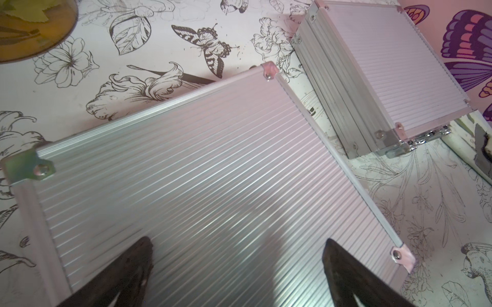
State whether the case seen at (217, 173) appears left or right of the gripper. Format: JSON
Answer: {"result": "left"}
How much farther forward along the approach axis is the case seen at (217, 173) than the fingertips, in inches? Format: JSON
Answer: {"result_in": 1.6}
